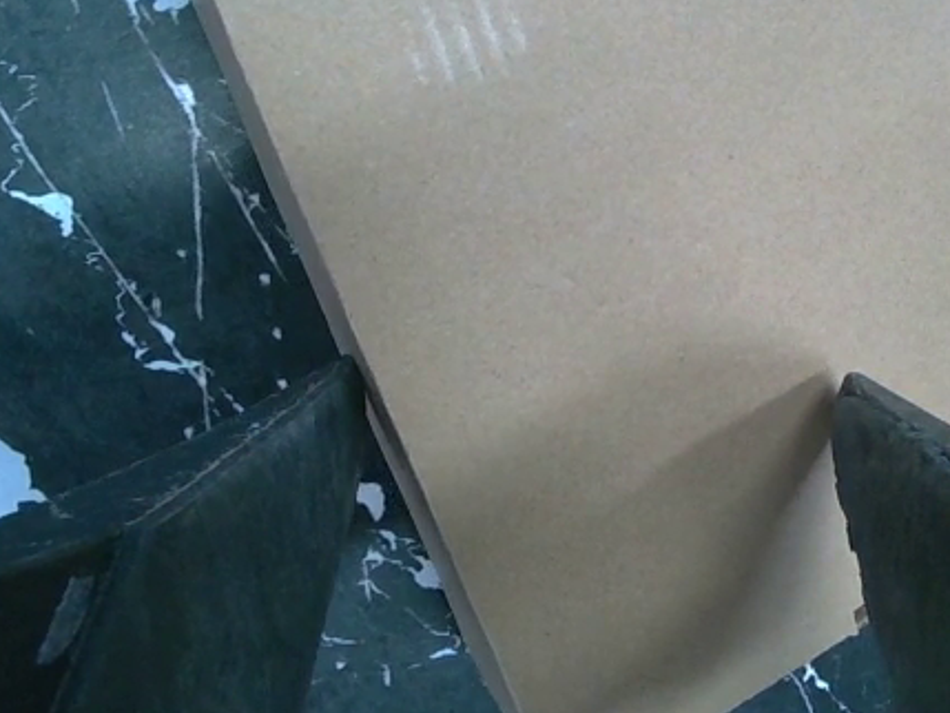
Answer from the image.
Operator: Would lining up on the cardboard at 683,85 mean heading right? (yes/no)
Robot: yes
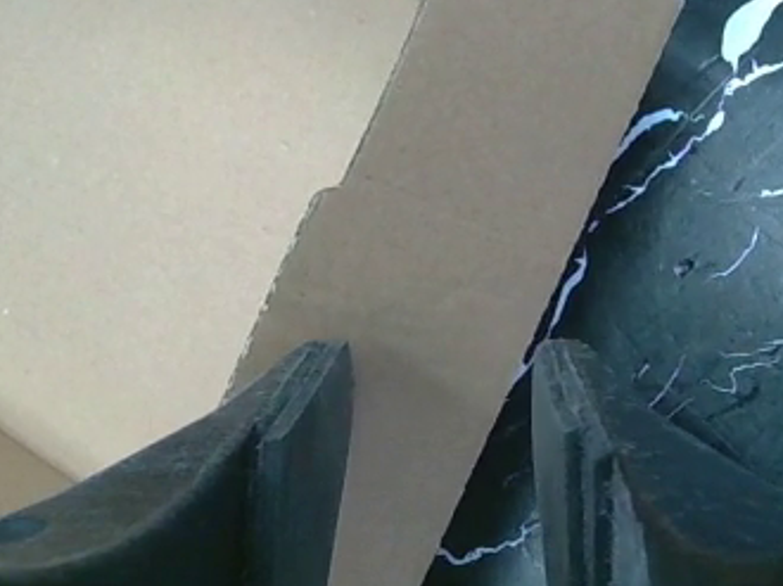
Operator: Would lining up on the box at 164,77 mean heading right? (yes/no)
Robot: no
